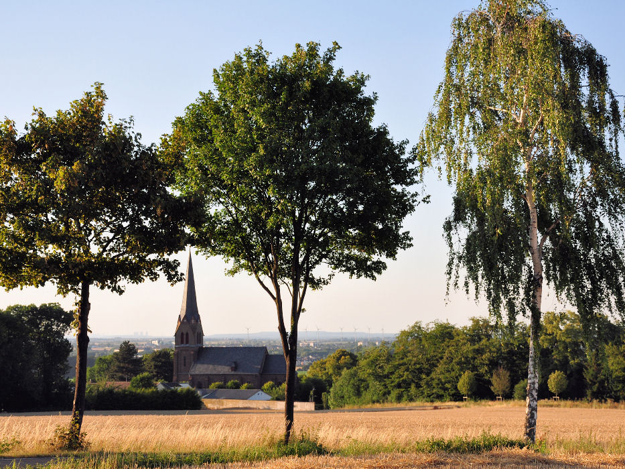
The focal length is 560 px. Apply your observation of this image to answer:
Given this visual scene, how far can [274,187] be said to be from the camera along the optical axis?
16.4 m

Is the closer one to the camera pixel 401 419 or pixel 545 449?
pixel 545 449

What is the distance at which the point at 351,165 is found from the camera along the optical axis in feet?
54.8

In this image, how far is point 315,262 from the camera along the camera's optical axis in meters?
18.6

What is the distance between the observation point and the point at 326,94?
17.5 metres

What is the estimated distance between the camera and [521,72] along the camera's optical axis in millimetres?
19031

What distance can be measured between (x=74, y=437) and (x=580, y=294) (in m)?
16.3

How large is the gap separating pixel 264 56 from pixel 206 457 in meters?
12.2

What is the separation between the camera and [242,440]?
16.5m

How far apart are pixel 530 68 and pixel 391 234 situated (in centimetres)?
719

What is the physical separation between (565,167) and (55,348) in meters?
62.0

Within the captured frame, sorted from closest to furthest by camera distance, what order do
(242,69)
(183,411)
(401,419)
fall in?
(242,69) < (401,419) < (183,411)

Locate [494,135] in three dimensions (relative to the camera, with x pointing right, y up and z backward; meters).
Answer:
(6.35, 3.44, -19.40)

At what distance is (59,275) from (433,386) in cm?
5552

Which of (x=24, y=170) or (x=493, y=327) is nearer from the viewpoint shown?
(x=24, y=170)

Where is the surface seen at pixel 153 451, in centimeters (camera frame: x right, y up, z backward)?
(-427, -585, -1504)

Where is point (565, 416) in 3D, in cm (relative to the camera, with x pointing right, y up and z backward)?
(1931, -1390, -4256)

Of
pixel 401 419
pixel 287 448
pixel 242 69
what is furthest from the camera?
pixel 401 419

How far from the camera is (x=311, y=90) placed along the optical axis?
1791 centimetres

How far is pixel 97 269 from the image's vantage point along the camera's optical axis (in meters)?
16.3

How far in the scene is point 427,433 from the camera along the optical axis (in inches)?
798

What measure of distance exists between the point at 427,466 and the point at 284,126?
34.3ft
